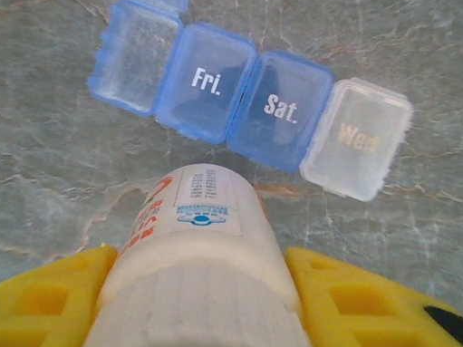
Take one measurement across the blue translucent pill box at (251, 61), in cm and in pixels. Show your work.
True span ≈ 11.6 cm
Endpoints: (115, 4), (407, 128)
Span in pixels = √((407 − 115)² + (128 − 4)²) = 317 px
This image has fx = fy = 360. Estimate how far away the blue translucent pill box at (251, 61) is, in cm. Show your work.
Depth = focal length × true span / span in pixels = 360 × 11.6 / 317 = 13.2 cm
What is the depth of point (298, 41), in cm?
14.5
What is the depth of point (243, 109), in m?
0.128
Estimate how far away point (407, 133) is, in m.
0.144
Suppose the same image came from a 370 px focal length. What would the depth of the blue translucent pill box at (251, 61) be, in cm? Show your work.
Depth = focal length × true span / span in pixels = 370 × 11.6 / 317 = 13.5 cm
